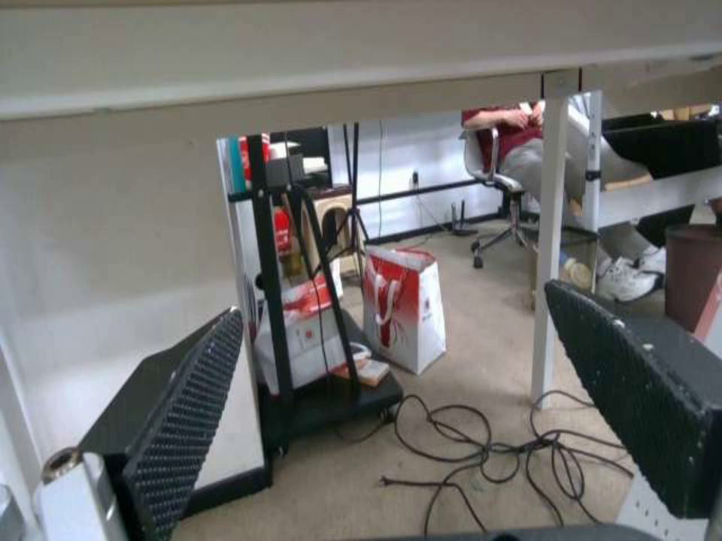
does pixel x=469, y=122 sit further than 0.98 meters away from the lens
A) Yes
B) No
A)
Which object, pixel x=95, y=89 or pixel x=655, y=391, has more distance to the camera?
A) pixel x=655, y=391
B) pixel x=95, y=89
B)
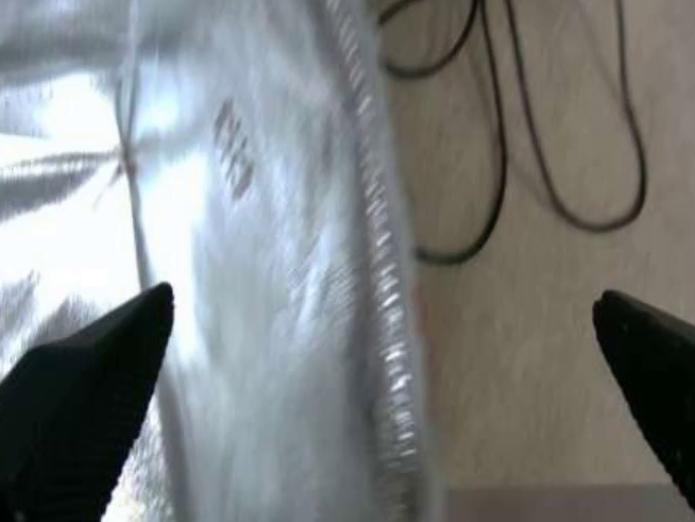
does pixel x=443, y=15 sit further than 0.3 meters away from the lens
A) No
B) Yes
B)
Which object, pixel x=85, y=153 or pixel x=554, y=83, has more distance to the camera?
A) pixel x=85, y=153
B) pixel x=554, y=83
B)
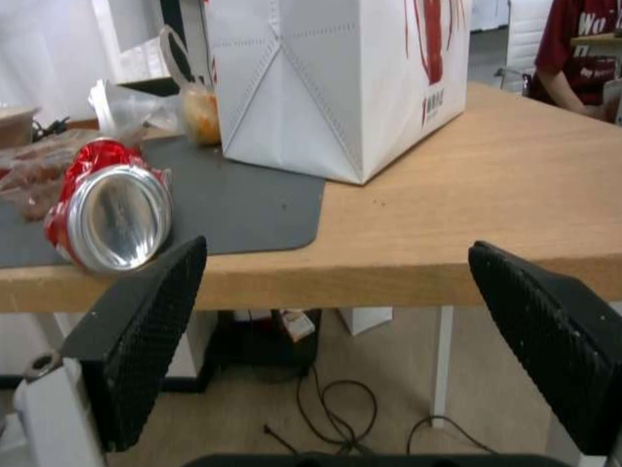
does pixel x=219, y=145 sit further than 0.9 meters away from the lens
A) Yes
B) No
B)
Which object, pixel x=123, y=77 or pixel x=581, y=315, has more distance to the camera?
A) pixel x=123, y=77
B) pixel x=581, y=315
A)
